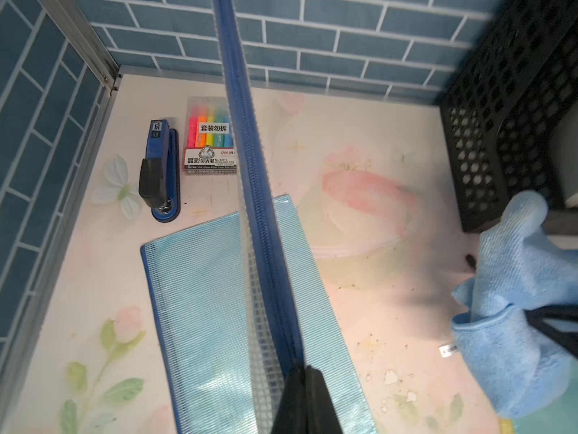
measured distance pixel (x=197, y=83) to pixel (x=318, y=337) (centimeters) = 48
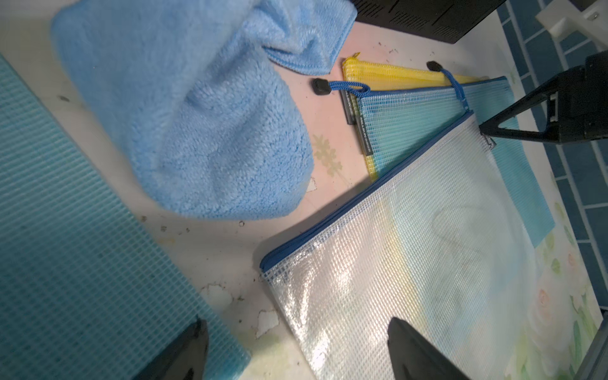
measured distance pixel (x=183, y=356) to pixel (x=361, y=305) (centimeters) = 13
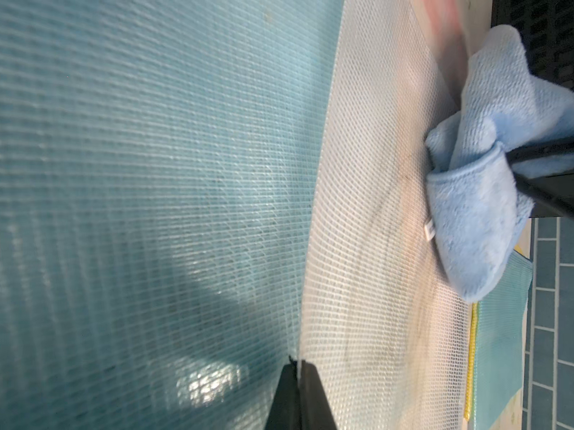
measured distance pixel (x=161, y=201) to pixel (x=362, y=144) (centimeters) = 10
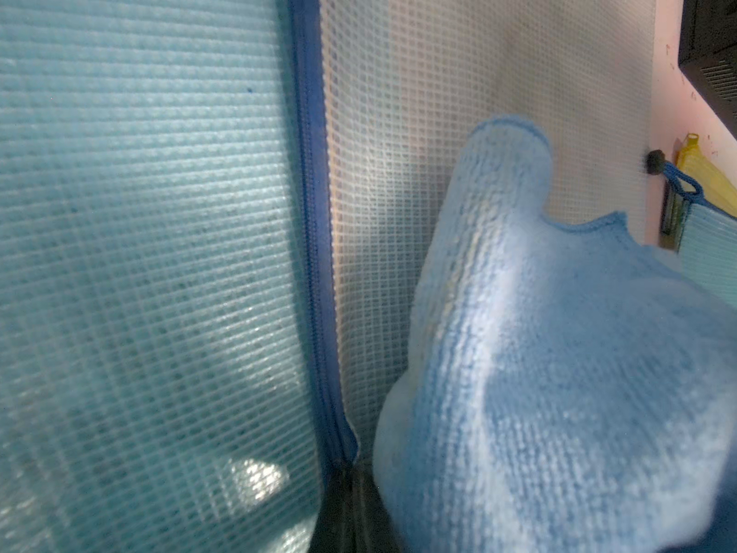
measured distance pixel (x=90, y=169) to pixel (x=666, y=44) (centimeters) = 31
